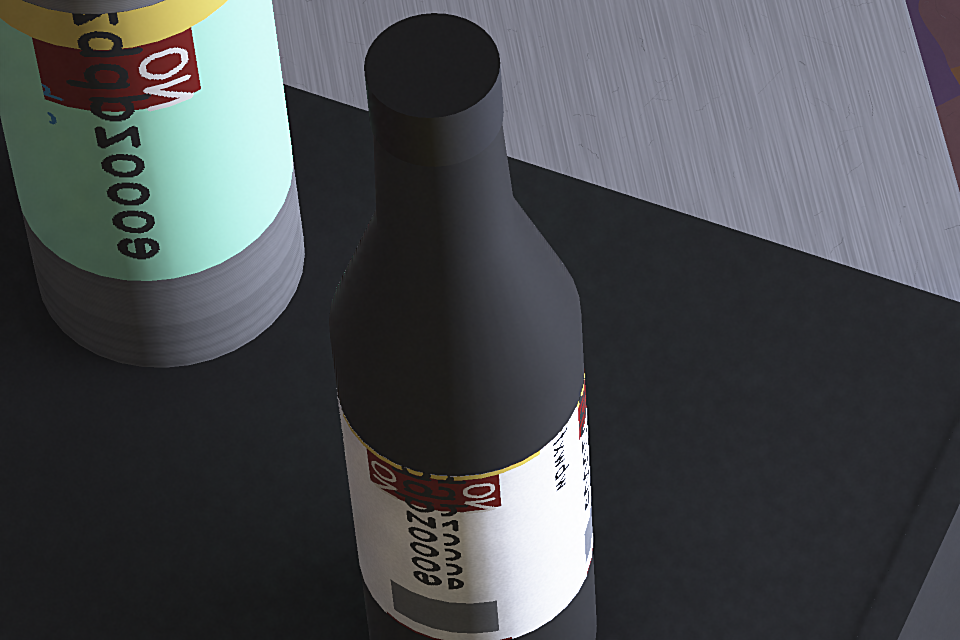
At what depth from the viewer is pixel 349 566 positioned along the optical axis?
1.119m

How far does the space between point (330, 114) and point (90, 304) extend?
0.352 ft

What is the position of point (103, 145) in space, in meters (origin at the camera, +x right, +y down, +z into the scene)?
(-0.097, -0.045, 1.083)

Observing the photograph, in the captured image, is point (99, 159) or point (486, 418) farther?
point (99, 159)

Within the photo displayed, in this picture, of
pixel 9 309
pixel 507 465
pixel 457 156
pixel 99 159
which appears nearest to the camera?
pixel 457 156

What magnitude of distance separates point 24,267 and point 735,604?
0.230 m

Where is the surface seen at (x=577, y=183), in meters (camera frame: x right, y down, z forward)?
(0.028, -0.039, 1.193)

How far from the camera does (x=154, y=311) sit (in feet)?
3.741

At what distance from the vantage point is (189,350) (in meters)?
1.156

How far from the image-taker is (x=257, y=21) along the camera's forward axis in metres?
1.081

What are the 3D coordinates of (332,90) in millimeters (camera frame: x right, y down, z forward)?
(-67, -105, 1917)

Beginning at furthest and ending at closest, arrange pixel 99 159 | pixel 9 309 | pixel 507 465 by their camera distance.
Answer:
pixel 9 309
pixel 99 159
pixel 507 465

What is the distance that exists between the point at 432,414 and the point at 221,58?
0.142m

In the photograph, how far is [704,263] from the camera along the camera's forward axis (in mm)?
1174

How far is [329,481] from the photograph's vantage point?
113.6cm

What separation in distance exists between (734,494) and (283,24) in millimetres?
851

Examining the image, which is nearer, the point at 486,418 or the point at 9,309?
the point at 486,418

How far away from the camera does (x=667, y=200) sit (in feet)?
6.133

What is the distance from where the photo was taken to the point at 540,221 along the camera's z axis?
46.67 inches

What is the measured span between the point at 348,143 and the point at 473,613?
207 millimetres

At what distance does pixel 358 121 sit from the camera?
3.971 feet

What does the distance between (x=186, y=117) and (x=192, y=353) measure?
0.099 metres
